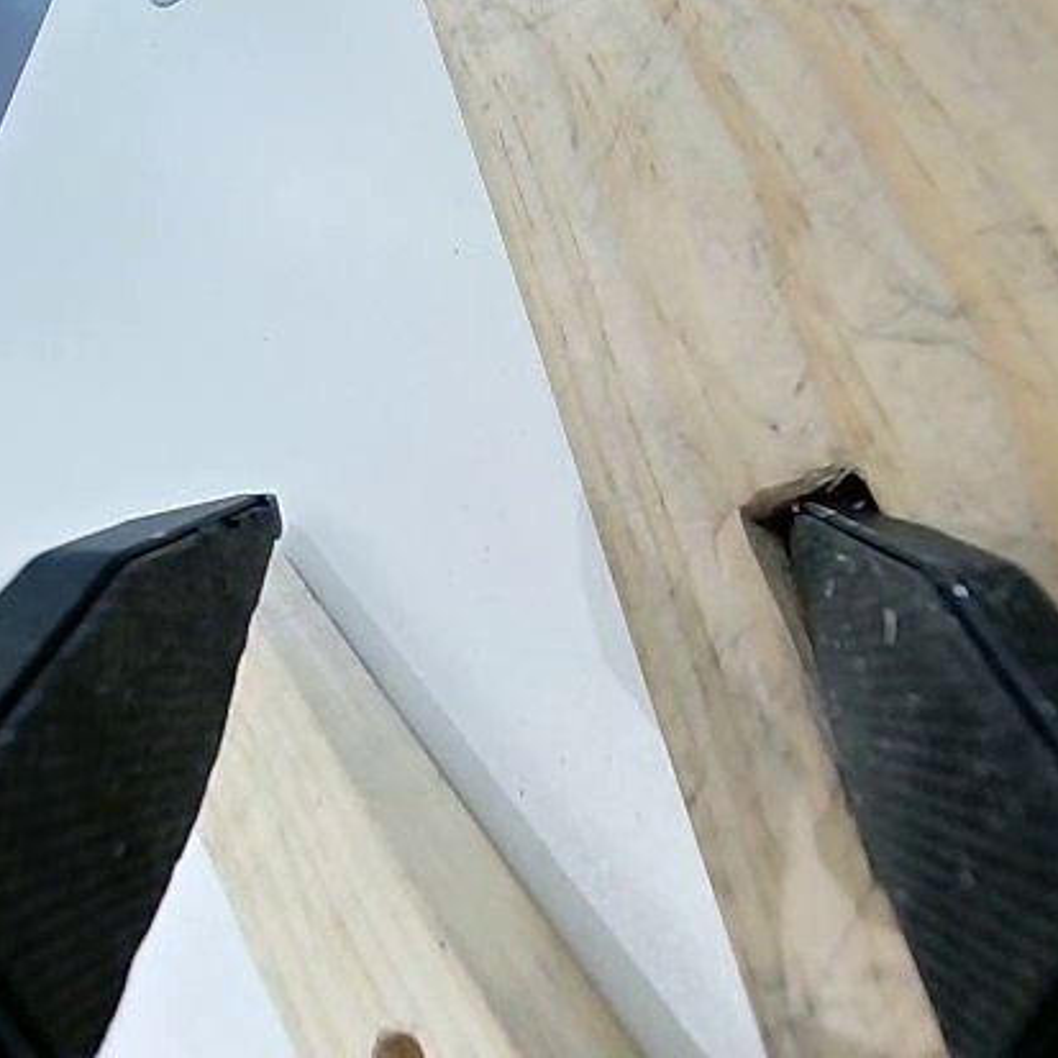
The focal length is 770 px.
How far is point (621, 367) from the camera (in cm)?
10.9
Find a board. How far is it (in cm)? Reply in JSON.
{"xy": [400, 944], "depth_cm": 11.3}
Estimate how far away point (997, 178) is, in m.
0.09
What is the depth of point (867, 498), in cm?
9.3
